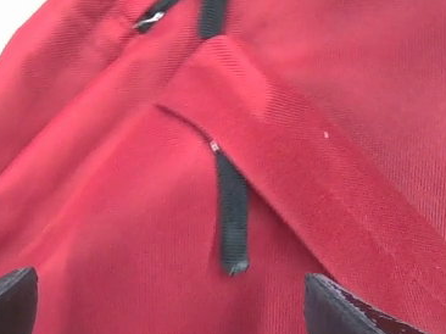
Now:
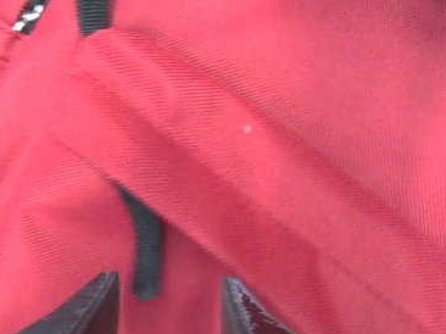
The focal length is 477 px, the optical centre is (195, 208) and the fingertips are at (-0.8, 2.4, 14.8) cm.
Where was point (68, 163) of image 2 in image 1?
[169, 137]
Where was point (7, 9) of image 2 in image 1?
[132, 9]
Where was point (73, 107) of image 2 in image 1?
[186, 90]
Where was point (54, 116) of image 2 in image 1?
[164, 95]
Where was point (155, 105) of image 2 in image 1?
[256, 101]
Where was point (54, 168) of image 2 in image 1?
[154, 140]
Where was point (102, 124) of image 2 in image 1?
[212, 107]
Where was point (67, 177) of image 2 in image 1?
[165, 148]
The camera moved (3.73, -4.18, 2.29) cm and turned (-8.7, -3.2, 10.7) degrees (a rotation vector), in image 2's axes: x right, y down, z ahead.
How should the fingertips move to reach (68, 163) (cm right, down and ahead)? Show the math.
Match in image 1: (169, 137)
Lens distortion: small
Corrected for the turn = (169, 137) rotated by (8.7, 3.2, -10.7) degrees = (175, 65)
Shift in x = 175 − 68 = 107 px
Pixels from centre = 175 − 195 = -20 px
Depth = (focal length × move right − pixels from centre × move ahead) ÷ shift = (477 × 3.73 − (-20) × 2.29) ÷ 107 = (1779.21 − (-45.8)) ÷ 107 = 1825.01 ÷ 107 = 17.1 cm
Right of the camera = (x − centre x) × depth ÷ focal length = (68 − 195) × 17.1 ÷ 477 = -4.6 cm
Down from the camera = (y − centre y) × depth ÷ focal length = (163 − 208) × 17.1 ÷ 477 = -1.6 cm
Offset = (right, down, depth) − fingertips = (-4.6, -1.6, 17.1) − (-0.8, 2.4, 14.8) = (-3.8, -4.0, 2.3) cm
Between the fingers? no
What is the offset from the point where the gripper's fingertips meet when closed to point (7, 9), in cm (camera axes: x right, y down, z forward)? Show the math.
Match in image 1: (132, 9)
Lens distortion: small
Corrected for the turn = (132, 9) rotated by (8.7, 3.2, -10.7) degrees = (110, -66)
Shift in x = 110 − 7 = 103 px
Pixels from centre = 110 − 195 = -85 px
Depth = (focal length × move right − pixels from centre × move ahead) ÷ shift = (477 × 3.73 − (-85) × 2.29) ÷ 103 = (1779.21 − (-194.65)) ÷ 103 = 1973.86 ÷ 103 = 19.2 cm
Right of the camera = (x − centre x) × depth ÷ focal length = (7 − 195) × 19.2 ÷ 477 = -7.6 cm
Down from the camera = (y − centre y) × depth ÷ focal length = (9 − 208) × 19.2 ÷ 477 = -8.0 cm
Offset = (right, down, depth) − fingertips = (-7.6, -8.0, 19.2) − (-0.8, 2.4, 14.8) = (-6.8, -10.4, 4.4) cm
Between the fingers? no
